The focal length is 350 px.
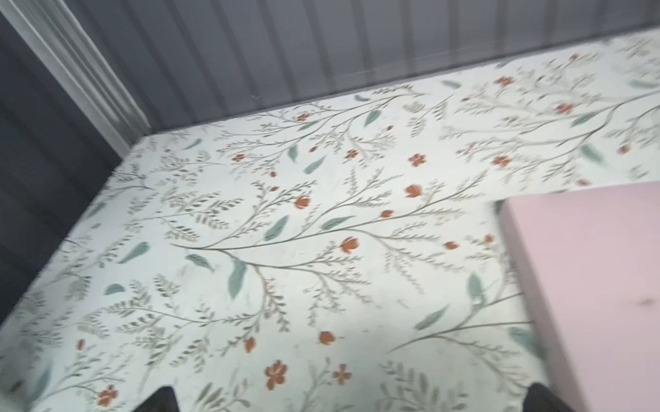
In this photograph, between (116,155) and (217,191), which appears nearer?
(217,191)

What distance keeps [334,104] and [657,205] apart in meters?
0.331

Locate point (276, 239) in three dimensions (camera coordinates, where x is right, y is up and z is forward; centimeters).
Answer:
(-4.6, -2.8, 31.2)

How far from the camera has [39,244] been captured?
42.8 cm

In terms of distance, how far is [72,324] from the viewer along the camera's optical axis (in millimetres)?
314

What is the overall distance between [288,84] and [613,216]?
411 mm

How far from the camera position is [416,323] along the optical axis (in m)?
0.222

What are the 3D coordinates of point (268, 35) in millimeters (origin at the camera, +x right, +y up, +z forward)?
(-78, 208, 459)

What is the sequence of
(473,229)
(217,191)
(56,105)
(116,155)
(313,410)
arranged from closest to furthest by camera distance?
(313,410) < (473,229) < (217,191) < (56,105) < (116,155)

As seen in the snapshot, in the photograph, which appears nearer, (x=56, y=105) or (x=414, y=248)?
(x=414, y=248)

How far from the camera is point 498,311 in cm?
21.1

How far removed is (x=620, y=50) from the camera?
1.156ft

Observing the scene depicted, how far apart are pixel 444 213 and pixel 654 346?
0.474ft

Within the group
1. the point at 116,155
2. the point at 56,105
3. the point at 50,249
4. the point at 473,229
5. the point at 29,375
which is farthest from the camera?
the point at 116,155

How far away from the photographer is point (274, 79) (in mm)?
500

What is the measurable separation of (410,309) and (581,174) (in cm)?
17.4

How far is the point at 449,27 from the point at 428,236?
0.291m

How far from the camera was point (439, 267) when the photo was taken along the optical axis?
0.244 metres

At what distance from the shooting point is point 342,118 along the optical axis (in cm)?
41.6

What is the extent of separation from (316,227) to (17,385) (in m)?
0.262

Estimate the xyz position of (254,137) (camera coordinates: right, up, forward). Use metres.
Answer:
(-0.093, 0.081, 0.442)

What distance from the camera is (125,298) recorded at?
31.6 cm

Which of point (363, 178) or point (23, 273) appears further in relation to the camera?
point (23, 273)
